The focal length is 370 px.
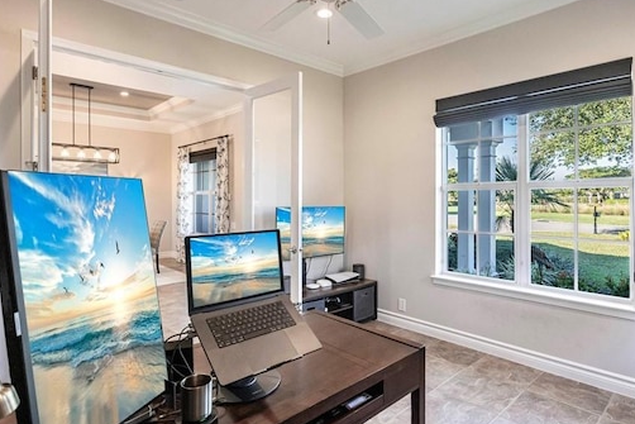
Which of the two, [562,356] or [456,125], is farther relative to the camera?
[456,125]

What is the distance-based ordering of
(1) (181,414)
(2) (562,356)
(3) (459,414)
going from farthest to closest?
(2) (562,356), (3) (459,414), (1) (181,414)

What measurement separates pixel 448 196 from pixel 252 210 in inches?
74.8

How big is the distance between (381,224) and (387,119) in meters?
1.15

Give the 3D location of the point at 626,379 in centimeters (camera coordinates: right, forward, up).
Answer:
(213, 243, -115)

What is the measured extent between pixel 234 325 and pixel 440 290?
2793 millimetres

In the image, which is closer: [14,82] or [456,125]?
[14,82]

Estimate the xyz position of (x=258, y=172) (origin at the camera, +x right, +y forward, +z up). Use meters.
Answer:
(-0.56, 3.64, 0.38)

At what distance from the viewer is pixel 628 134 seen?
8.15 ft

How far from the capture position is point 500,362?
9.89 feet

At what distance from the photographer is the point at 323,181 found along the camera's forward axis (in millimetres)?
4278

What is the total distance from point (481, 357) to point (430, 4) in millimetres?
2958

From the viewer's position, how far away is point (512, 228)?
3104 millimetres

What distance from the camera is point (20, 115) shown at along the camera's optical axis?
102 inches

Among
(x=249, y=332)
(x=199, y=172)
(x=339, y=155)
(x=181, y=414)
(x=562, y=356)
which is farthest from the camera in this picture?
(x=199, y=172)

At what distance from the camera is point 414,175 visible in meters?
3.72

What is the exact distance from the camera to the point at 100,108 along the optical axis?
671 cm

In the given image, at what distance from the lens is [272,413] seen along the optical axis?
1055mm

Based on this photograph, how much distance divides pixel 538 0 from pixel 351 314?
323 cm

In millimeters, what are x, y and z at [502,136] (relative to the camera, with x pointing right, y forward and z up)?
(1647, 3164, 675)

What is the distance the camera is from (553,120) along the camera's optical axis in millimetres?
2855

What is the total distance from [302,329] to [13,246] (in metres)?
0.84

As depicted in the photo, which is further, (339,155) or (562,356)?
(339,155)
